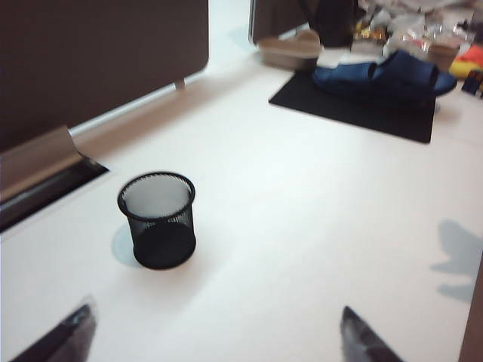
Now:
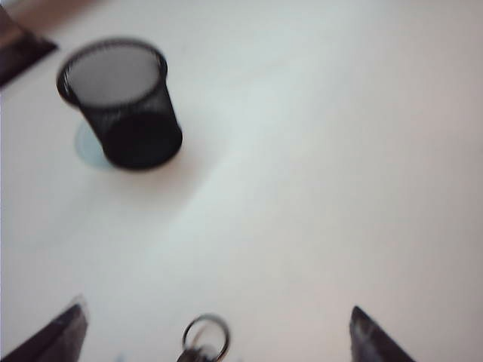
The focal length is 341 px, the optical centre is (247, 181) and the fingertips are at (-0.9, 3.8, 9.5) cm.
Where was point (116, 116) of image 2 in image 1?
[151, 224]
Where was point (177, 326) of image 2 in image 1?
out of view
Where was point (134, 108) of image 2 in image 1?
[166, 220]
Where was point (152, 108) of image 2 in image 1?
[178, 221]
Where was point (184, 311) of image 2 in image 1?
out of view
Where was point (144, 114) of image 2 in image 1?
[170, 223]
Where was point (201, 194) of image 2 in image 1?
[208, 289]
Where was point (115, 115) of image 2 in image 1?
[150, 223]
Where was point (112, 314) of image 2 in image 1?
out of view
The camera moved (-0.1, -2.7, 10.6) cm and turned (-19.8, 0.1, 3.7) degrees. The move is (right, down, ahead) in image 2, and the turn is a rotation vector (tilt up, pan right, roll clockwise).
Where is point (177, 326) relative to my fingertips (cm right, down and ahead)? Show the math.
Match in image 1: out of view, so can't triangulate
Depth by eye ≈ 27.7 cm
Right of the camera ≈ -5.7 cm
Down from the camera ≈ 11.6 cm
Offset = (right, down, depth) - fingertips = (-5.7, 11.6, 27.7) - (-0.9, 3.8, 9.5) = (-4.8, 7.8, 18.2) cm
Would the fingertips close on that exact spot? no
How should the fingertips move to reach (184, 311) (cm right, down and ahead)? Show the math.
Match in image 1: out of view, so can't triangulate
Depth by eye ≈ 28.3 cm
Right of the camera = (x - centre x) * depth / focal length = (184 - 247) * 28.3 / 341 = -5.2 cm
Down from the camera = (y - centre y) * depth / focal length = (311 - 181) * 28.3 / 341 = 10.8 cm
Offset = (right, down, depth) - fingertips = (-5.2, 10.8, 28.3) - (-0.9, 3.8, 9.5) = (-4.3, 7.0, 18.8) cm
Would the fingertips close on that exact spot? no
